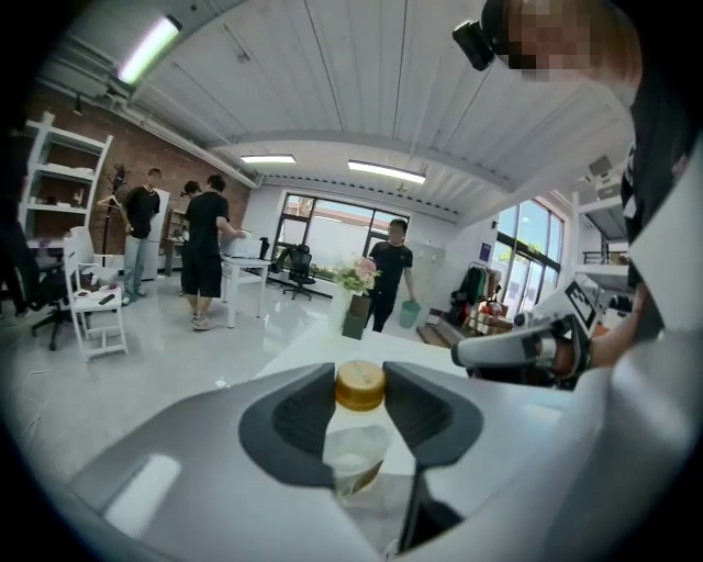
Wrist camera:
Prompt: Please determine how far apart the surface at (x=210, y=339) and the surface at (x=338, y=246) are. Measure in centimetres. Roughly is fine. Write numbers in words.
Response: Three hundred fifty centimetres.

Prompt: The surface at (x=208, y=329) and the surface at (x=426, y=283): which is further from the camera?
Response: The surface at (x=426, y=283).

Prompt: What's the distance to the surface at (x=210, y=339) from the camera position, in centimetres? Roughly is fine. Write numbers in words.
Response: One hundred twenty-five centimetres.

Prompt: I'm checking: the surface at (x=402, y=137) further than 400 centimetres from the camera? (yes/no)
Response: No.

Prompt: For the log: distance between the surface at (x=402, y=137) and the surface at (x=447, y=263), in centimetres? Roughly is fine. Write numbers in words.
Response: Two hundred ninety-three centimetres.

Prompt: Given 820 centimetres, is the surface at (x=447, y=263) nearer the camera than that? (yes/no)
Response: Yes.

Prompt: How far is the surface at (x=338, y=246) from me, looking through this camera, in centimetres? Roughly is fine. Write numbers in words.
Response: Four hundred twenty-eight centimetres.

Prompt: I'd like to know the distance between the surface at (x=426, y=283) and the surface at (x=208, y=329). Measure in centimetres. Roughly is fine. Write numbers in words.
Response: Three hundred seventy-seven centimetres.

